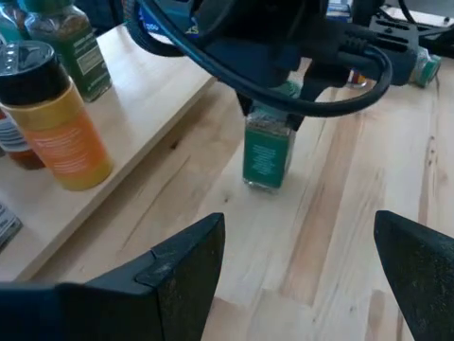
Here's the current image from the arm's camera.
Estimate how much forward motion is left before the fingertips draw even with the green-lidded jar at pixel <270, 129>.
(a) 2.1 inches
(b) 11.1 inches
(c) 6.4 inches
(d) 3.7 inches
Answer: (c)
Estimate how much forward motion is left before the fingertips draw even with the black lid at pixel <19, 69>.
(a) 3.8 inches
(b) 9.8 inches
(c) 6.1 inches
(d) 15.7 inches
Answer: (a)
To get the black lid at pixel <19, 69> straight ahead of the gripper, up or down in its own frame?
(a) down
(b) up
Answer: (b)
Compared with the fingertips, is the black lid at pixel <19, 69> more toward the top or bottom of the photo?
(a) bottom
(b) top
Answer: (b)
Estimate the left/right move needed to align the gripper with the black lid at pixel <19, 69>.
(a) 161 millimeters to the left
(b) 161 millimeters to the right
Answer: (a)
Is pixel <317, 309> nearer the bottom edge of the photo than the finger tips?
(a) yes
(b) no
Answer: (a)
